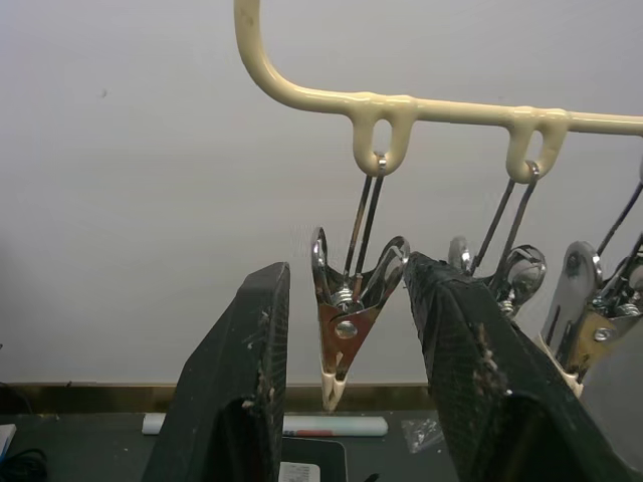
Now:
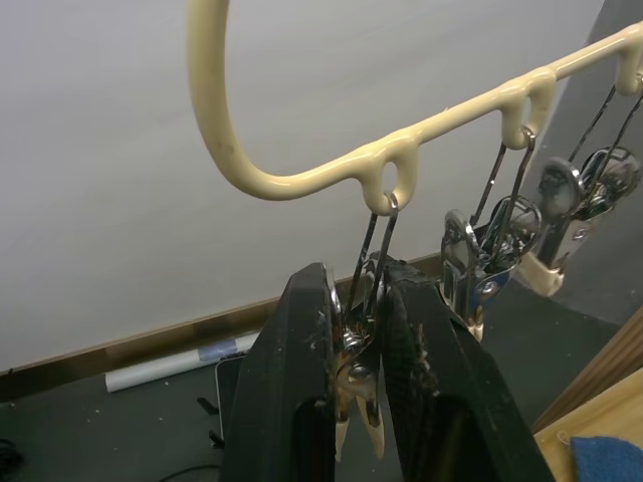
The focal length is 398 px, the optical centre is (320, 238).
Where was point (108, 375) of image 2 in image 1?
[147, 415]
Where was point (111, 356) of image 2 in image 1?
[154, 398]
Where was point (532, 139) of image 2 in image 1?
moved
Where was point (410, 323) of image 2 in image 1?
on the gripper
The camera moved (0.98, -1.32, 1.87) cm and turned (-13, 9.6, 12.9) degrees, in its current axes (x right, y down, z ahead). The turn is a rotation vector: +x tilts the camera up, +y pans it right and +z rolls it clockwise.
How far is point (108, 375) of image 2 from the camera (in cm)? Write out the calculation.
In image 1: (147, 415)
Lens distortion: small
Corrected for the turn = (147, 415) rotated by (13, -9.6, -12.9) degrees = (116, 366)
Parallax in y = 366 − 375 = -9 px, too small to triangulate
Estimated depth ≈ 93.6 cm
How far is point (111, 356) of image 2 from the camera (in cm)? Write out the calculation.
In image 1: (154, 398)
Lens distortion: small
Corrected for the turn = (154, 398) rotated by (13, -9.6, -12.9) degrees = (117, 349)
Parallax in y = 349 − 356 = -7 px, too small to triangulate
Estimated depth ≈ 94.3 cm
